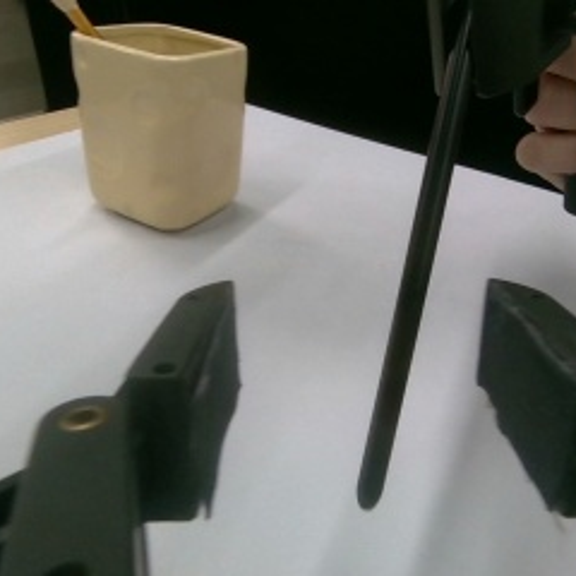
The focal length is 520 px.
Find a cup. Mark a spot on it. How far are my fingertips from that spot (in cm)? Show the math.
Where the fingertips would meet: pixel (354, 323), depth ≈ 11.4 cm
Cup: pixel (159, 73), depth ≈ 27.8 cm
Forward = object depth − fingertip depth = 27.8 − 11.4 = 16.4 cm
Right of the fingertips ≈ -9.0 cm
Down from the fingertips ≈ -12.3 cm
Distance = √(forward² + right² + down²) = √(16.4² + (-9.0)² + (-12.3)²) = 22.4 cm
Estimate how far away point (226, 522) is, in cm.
18.4
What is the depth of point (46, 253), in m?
0.304
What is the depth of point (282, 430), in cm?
22.1
